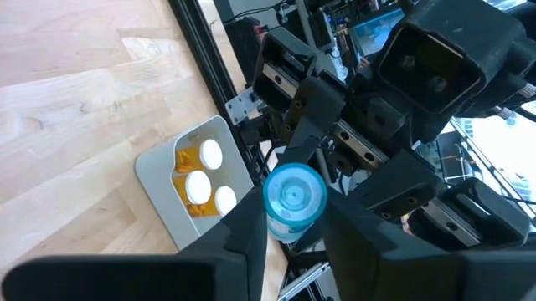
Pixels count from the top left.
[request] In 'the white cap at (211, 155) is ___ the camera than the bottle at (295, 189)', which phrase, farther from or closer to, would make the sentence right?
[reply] Farther from
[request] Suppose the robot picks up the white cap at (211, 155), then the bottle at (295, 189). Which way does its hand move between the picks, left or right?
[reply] Right
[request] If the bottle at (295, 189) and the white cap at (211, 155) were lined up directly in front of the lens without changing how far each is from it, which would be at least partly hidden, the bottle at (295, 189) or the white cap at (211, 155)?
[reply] The white cap
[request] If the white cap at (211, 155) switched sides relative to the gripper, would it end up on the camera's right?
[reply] Yes
